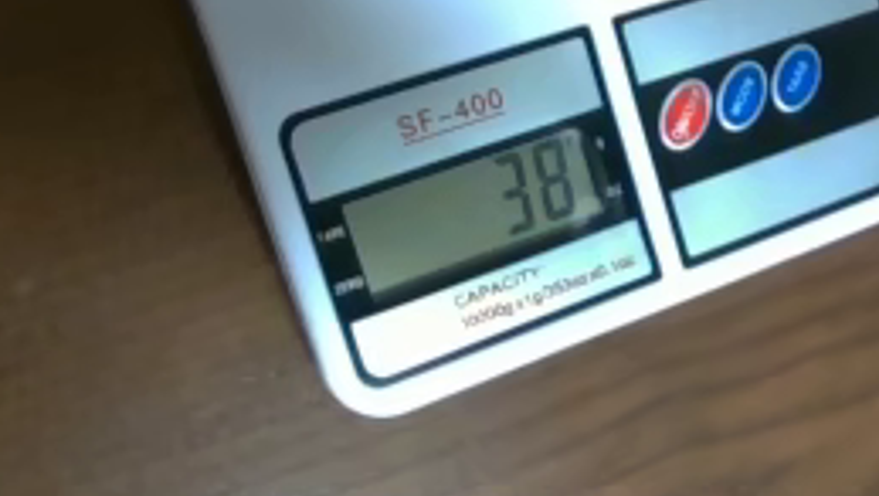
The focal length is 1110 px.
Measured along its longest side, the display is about 51 mm.
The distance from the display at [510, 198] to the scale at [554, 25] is 37 mm.
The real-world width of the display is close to 20 mm.
